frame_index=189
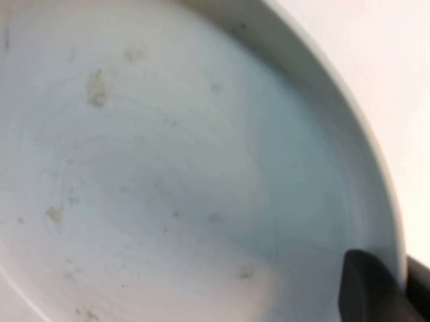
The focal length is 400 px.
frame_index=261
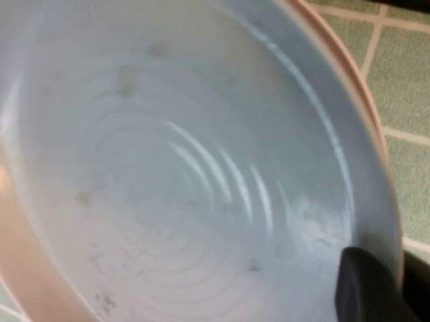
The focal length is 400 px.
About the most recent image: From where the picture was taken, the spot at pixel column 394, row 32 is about 17.3 centimetres away.
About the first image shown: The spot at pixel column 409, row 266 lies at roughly 10.0 centimetres from the camera.
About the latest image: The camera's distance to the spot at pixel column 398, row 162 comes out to 17.7 centimetres.
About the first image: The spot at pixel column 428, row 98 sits 17.7 centimetres from the camera.
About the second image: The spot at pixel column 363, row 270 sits 9.9 centimetres from the camera.
